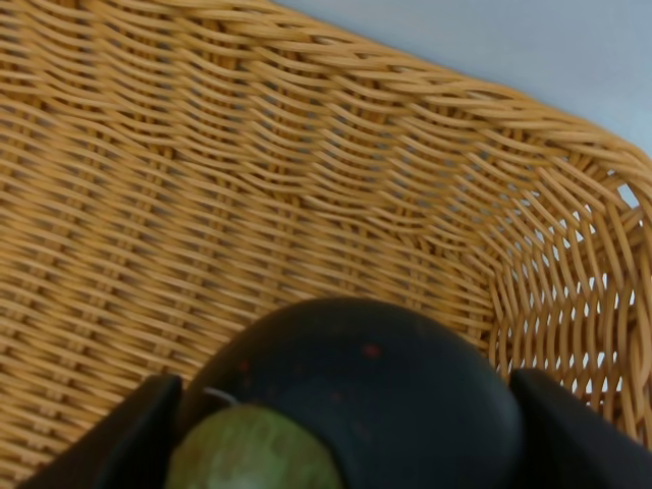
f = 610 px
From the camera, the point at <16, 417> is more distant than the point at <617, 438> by 5.4 inches.
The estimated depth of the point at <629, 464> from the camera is 3.8 inches.
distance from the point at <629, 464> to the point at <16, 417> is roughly 8.8 inches
